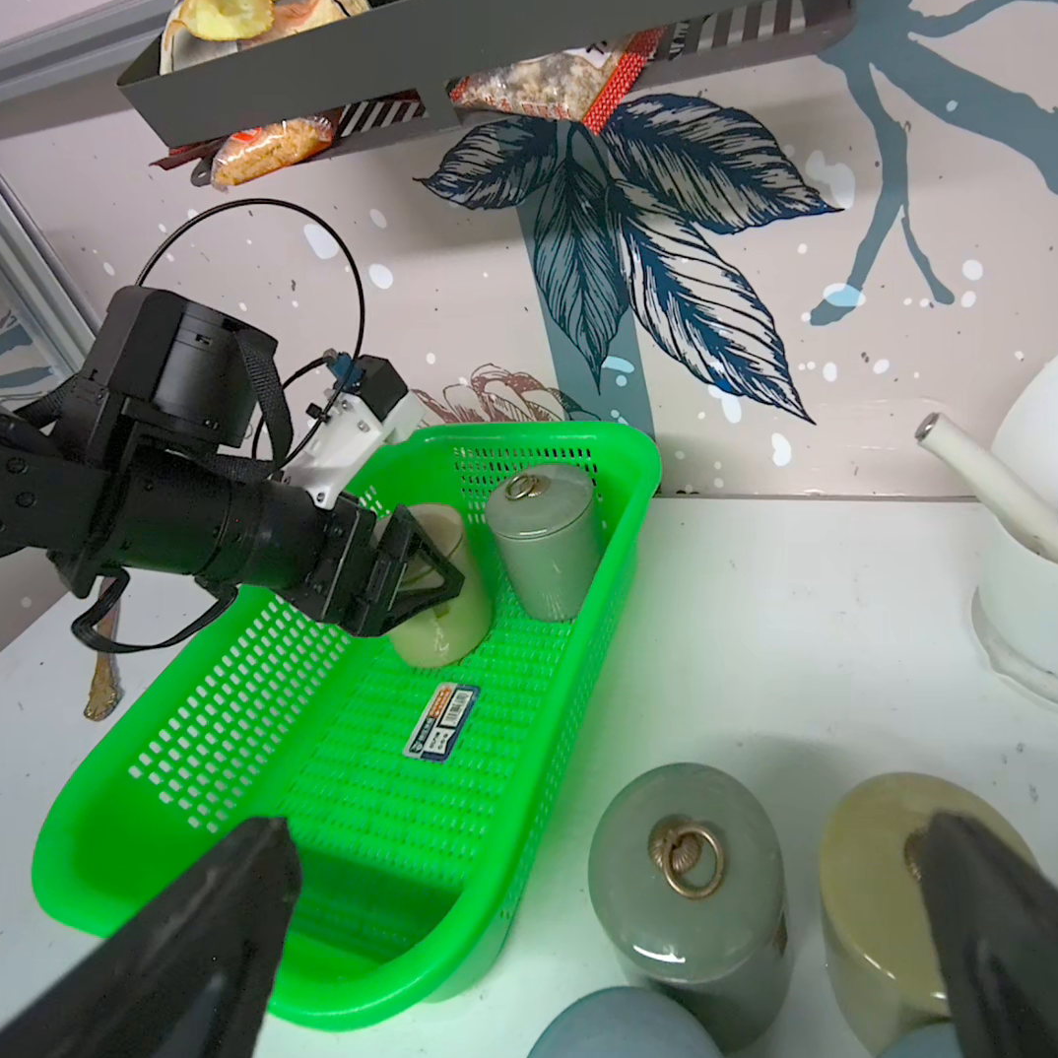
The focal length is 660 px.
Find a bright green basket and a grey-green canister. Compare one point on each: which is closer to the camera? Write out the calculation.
Bright green basket: at (83, 867), depth ≈ 32.6 cm
Grey-green canister: at (550, 540), depth ≈ 45.6 cm
Compare the depths: 32.6 < 45.6
Answer: bright green basket
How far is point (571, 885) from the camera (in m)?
0.355
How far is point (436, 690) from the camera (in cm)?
47.3
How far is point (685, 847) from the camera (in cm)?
26.2
